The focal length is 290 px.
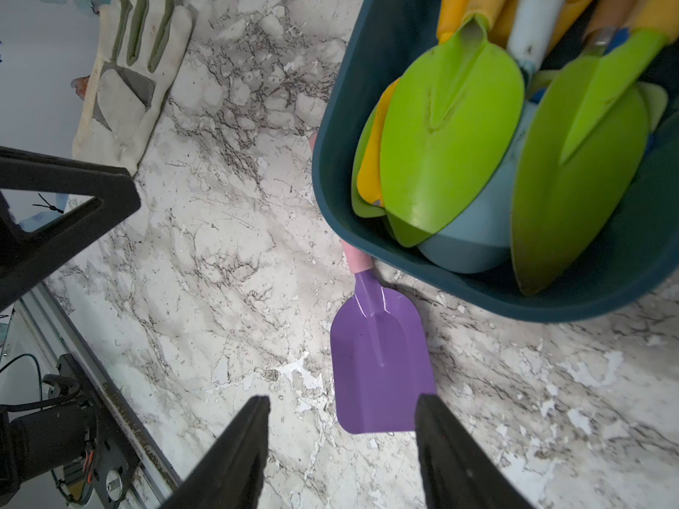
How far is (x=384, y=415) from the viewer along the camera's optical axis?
7.51 inches

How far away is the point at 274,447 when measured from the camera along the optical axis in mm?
245

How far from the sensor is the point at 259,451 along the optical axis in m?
0.087

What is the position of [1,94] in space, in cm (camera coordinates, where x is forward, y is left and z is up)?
(39.0, 47.5, 20.9)

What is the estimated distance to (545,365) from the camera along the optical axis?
0.557 ft

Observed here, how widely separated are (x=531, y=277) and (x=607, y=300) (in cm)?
3.6

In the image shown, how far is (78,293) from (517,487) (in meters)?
0.545

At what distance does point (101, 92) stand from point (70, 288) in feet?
0.874

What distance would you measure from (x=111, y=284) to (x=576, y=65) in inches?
19.08

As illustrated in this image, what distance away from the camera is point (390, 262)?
0.474 feet

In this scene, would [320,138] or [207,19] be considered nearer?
[320,138]

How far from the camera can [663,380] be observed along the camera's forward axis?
14.9cm

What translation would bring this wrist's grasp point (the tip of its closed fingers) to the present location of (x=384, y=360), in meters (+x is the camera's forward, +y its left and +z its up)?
(0.106, -0.033, -0.019)

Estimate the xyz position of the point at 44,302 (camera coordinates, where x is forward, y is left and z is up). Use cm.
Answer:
(43.5, 46.0, -7.0)

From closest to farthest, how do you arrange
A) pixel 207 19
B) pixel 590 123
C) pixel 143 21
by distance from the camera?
1. pixel 590 123
2. pixel 207 19
3. pixel 143 21

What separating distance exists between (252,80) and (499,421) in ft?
1.101

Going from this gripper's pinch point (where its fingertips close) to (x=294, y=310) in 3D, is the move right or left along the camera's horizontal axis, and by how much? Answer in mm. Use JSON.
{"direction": "left", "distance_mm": 37}

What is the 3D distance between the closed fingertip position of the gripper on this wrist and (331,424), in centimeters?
14.8

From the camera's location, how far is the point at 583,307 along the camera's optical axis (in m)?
0.112

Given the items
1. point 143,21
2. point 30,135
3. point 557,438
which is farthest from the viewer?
point 30,135

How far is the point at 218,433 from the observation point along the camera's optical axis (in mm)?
273

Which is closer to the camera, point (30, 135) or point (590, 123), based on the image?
point (590, 123)

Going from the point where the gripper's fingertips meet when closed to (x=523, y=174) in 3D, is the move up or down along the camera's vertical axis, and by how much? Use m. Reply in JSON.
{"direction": "up", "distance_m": 0.083}

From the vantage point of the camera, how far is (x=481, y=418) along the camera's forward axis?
18.2 cm

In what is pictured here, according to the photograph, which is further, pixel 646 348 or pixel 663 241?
pixel 646 348

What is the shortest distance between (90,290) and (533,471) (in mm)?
519

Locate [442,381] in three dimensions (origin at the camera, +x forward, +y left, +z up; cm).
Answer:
(19.2, -6.9, -7.9)
